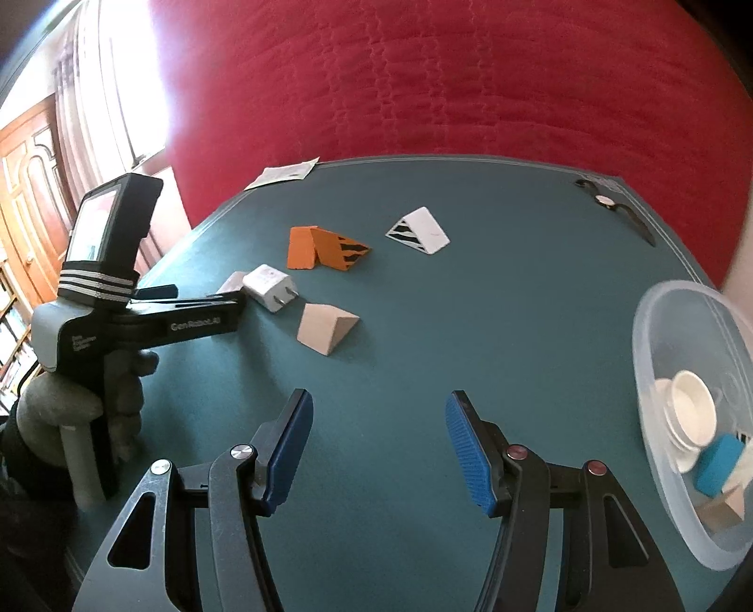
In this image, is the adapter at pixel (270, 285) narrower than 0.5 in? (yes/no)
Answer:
No
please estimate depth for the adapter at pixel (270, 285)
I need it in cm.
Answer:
21.1 cm
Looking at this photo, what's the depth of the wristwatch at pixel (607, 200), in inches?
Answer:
11.2 in
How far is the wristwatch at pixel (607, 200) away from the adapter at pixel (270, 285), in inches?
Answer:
16.8 in
